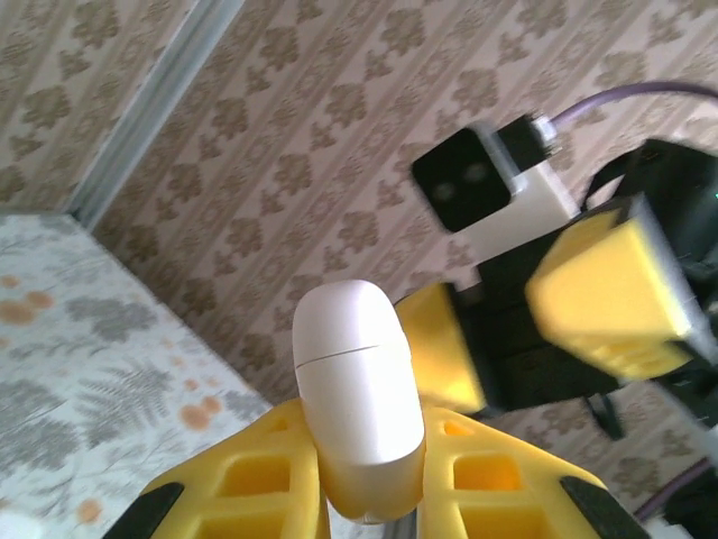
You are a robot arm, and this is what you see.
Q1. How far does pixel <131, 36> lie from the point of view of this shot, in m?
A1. 0.620

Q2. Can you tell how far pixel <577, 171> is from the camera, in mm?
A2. 623

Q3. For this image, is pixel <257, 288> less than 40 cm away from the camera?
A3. nope

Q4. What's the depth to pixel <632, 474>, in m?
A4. 0.654

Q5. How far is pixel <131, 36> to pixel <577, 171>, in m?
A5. 0.667

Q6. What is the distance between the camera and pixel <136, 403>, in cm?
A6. 51.3

